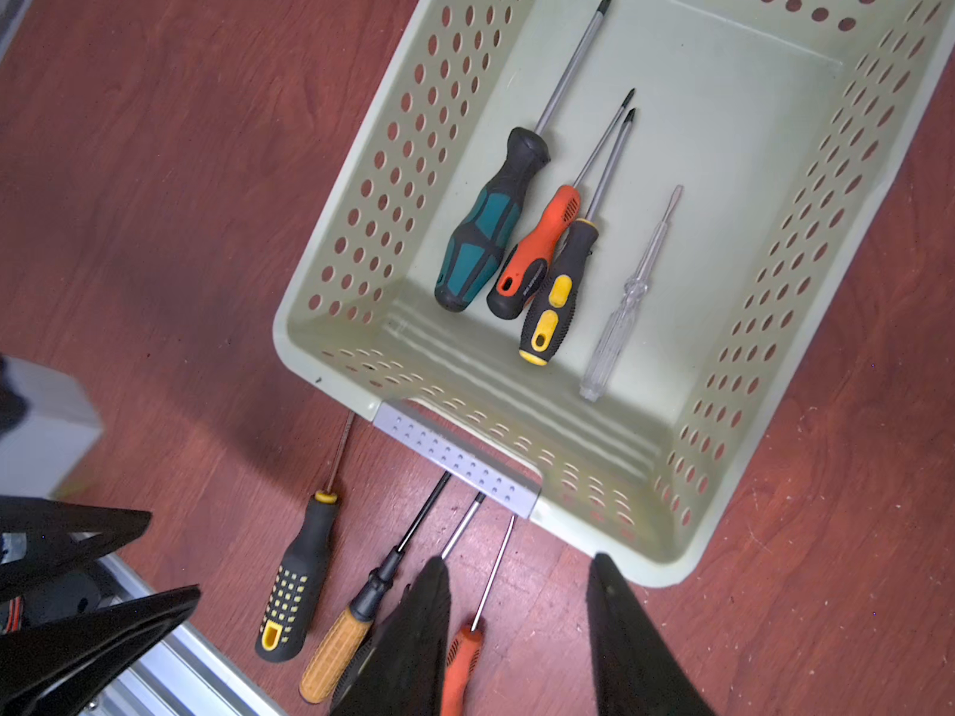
TCP vertical move in camera frame for the orange-and-black-handled screwdriver at (527, 262)	up
side offset from the jaws to the orange-and-black-handled screwdriver at (527, 262) (inches; positive means right)	-0.1
the orange-and-black-handled screwdriver at (527, 262) approach-axis distance ahead of gripper (inches)	6.7
